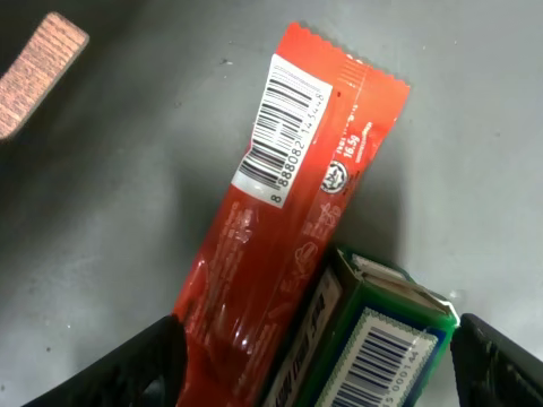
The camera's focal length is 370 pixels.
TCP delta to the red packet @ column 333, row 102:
Right: 0.004 meters / up: 0.054 meters / forward: 0.028 meters.
